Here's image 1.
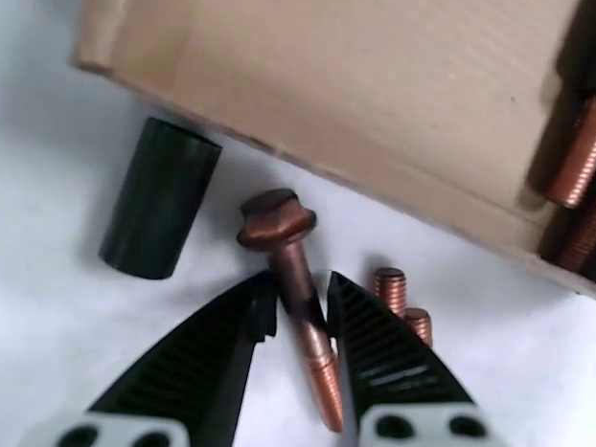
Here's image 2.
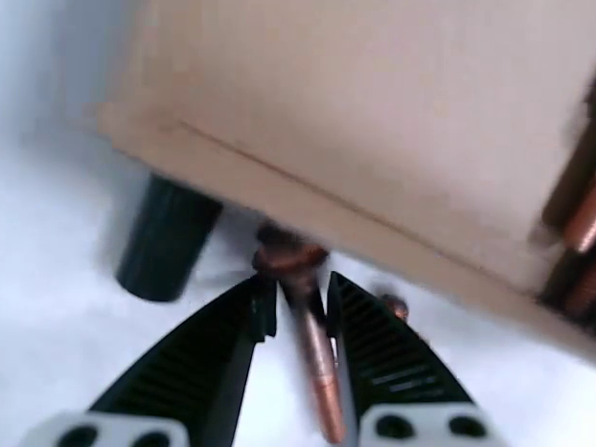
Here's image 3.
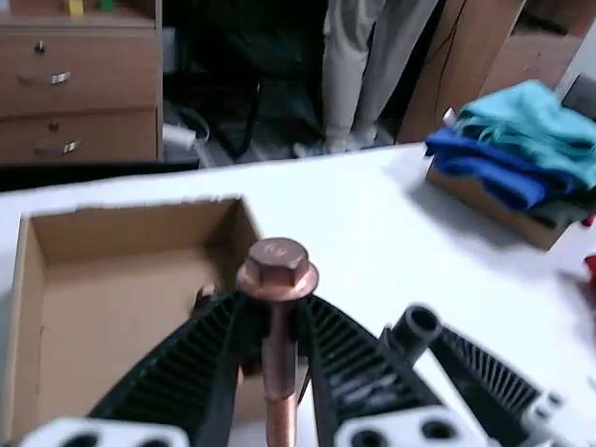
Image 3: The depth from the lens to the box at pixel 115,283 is 11.6 in.
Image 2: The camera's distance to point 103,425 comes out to 2.9 in.
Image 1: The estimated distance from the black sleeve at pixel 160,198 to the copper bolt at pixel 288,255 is 1.3 in.
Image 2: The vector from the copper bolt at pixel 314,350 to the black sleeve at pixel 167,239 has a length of 2.1 in.
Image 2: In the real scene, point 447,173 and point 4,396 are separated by 5.3 in, point to point.
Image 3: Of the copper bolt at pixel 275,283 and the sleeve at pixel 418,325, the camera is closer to the copper bolt.
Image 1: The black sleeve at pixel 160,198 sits 3.6 in from the camera.
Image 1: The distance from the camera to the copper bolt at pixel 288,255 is 4.3 in.
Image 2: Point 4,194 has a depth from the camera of 4.0 in.
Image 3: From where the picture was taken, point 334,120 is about 54.4 in away.
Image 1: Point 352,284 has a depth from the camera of 4.6 in.
